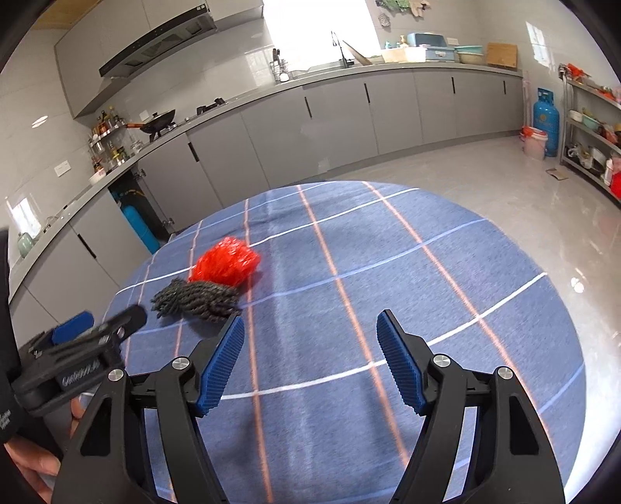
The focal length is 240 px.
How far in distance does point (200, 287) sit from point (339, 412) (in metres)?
0.15

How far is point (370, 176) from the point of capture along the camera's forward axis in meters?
1.63

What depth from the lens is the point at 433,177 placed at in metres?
1.42

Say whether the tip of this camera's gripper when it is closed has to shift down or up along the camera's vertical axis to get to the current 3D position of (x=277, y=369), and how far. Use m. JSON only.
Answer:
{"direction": "down", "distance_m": 0.054}

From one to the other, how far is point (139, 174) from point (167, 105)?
0.73 meters

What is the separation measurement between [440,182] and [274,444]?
5.400ft

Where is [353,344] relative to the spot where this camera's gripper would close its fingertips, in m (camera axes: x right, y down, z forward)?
(0.034, 0.032, 0.041)

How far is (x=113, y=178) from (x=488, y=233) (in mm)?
1618

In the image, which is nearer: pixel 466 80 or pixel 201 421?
pixel 201 421

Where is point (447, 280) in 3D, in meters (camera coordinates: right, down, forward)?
(0.120, 0.022, 0.179)

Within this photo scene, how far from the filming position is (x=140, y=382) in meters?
0.06

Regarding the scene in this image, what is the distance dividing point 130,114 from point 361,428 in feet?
8.21

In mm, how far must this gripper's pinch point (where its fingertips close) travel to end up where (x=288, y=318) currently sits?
82

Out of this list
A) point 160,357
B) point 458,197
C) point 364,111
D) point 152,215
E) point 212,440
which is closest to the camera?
point 212,440

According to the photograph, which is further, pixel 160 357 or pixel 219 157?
pixel 219 157

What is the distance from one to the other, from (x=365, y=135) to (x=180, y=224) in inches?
61.17

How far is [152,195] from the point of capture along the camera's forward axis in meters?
1.48

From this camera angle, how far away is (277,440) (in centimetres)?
12.8

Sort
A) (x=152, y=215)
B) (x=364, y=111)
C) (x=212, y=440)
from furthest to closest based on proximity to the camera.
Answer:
(x=152, y=215), (x=364, y=111), (x=212, y=440)

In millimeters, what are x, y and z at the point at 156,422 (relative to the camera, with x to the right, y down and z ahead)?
(-139, 155, 147)

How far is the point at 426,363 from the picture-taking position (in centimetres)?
6.9

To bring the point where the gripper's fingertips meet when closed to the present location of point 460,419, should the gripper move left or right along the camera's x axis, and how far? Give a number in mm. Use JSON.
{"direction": "right", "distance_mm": 39}

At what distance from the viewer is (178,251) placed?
0.34 m

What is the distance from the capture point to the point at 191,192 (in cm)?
155.5

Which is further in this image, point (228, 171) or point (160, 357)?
point (228, 171)

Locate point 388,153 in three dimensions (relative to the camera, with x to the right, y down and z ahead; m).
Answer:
(0.632, -0.785, 1.669)

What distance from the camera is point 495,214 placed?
1019mm
